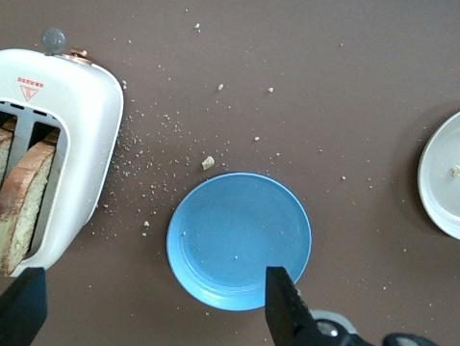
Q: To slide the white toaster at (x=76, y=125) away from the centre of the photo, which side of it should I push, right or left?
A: right
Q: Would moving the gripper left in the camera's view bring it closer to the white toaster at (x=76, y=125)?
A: yes
